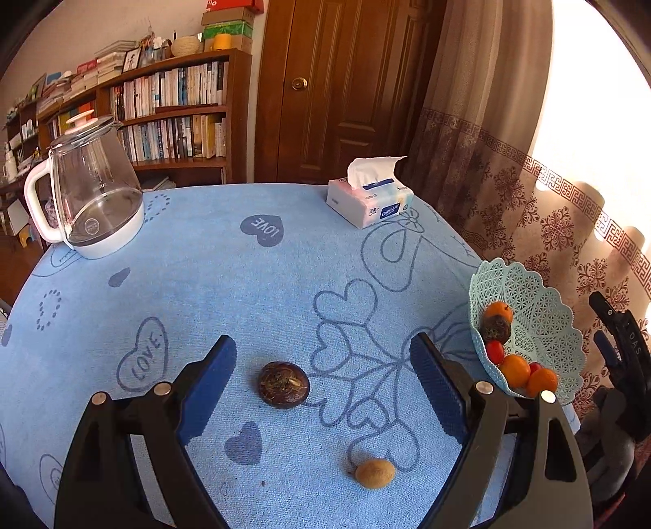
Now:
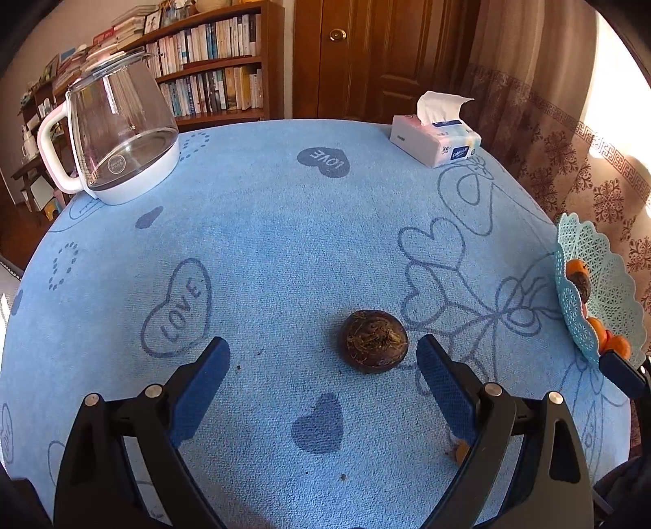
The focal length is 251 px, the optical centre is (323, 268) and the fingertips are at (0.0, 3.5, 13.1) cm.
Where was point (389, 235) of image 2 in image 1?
[307, 299]
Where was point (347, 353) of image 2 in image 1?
[262, 393]
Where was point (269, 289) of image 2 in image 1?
[209, 344]
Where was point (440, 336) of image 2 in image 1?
[343, 381]
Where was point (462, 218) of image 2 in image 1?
[379, 277]
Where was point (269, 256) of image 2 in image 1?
[210, 318]
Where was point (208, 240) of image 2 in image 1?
[165, 302]
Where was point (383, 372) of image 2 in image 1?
[293, 408]
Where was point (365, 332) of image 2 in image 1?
[273, 378]
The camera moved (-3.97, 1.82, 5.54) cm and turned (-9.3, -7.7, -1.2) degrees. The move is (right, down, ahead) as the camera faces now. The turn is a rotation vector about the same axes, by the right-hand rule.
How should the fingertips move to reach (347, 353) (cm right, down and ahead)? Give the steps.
Same point in image 1: (262, 393)
Lens distortion: too large to triangulate
Depth by eye ≈ 13.8 cm
Right of the camera ≈ 1.4 cm
Down from the camera ≈ 4.9 cm
Offset = (right, down, depth) − fingertips = (1.4, 4.9, 13.8) − (0.0, 3.5, 13.1) = (1.4, 1.4, 0.7) cm
Between the fingers? maybe
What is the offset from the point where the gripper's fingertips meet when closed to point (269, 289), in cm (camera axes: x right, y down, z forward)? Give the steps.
Same point in image 1: (209, 344)
Lens distortion: too large to triangulate
Depth by eye ≈ 17.8 cm
Right of the camera = (x − centre x) × depth ÷ focal length = (269 − 323) × 17.8 ÷ 251 = -3.8 cm
Down from the camera = (y − centre y) × depth ÷ focal length = (289 − 268) × 17.8 ÷ 251 = 1.5 cm
Offset = (right, down, depth) − fingertips = (-3.8, 1.5, 17.8) − (0.0, 3.5, 13.1) = (-3.8, -2.0, 4.7) cm
Between the fingers? no
